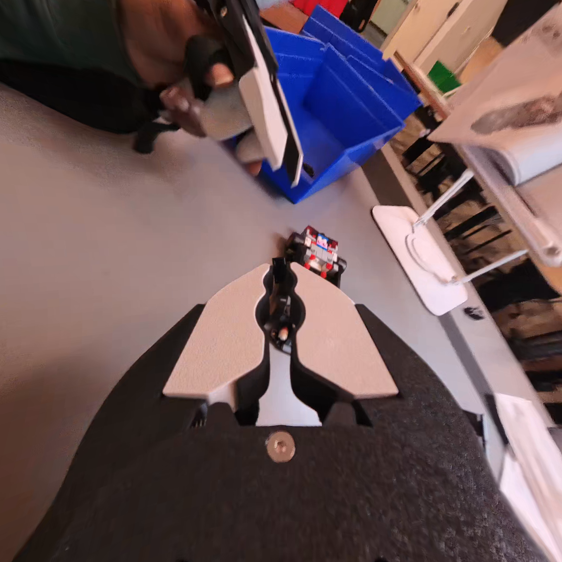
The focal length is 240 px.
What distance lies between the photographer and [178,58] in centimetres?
18.4

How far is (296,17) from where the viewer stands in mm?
566

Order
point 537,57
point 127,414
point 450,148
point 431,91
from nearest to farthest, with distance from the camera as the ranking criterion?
point 127,414
point 537,57
point 450,148
point 431,91

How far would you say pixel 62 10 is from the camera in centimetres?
17.4

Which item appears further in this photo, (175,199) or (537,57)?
(537,57)

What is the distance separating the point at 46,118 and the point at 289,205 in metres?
0.266

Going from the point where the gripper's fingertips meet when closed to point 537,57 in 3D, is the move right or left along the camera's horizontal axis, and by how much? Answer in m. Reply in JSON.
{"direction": "right", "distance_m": 0.319}

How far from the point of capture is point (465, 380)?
35.3 centimetres

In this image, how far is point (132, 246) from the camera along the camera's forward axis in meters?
0.209

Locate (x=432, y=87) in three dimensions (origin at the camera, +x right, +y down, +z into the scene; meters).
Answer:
(1.084, -1.382, 1.688)

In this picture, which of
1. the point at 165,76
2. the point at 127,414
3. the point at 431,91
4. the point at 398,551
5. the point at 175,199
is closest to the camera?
the point at 398,551

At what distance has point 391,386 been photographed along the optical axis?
0.065 metres

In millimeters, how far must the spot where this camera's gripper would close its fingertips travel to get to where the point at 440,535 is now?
120

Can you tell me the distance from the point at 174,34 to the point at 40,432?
275mm

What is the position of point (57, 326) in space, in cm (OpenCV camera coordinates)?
(-15.3, 3.1, 16.1)

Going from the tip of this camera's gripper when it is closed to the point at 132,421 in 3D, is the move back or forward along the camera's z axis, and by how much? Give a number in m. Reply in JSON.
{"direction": "back", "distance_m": 0.087}

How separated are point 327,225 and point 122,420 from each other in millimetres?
344

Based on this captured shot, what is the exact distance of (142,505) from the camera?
42 mm

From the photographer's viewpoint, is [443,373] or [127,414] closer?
[127,414]

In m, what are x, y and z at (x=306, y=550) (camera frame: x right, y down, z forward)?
(0.004, 0.043, 0.037)

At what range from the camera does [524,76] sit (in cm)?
29.8

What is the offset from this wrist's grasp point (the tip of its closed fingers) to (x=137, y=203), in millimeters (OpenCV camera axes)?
(-139, -67, 85)

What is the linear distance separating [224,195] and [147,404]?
268 mm

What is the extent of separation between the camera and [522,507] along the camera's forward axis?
10.94 inches

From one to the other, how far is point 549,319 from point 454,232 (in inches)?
86.84

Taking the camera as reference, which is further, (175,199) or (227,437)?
(175,199)

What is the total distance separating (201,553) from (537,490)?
1.543 ft
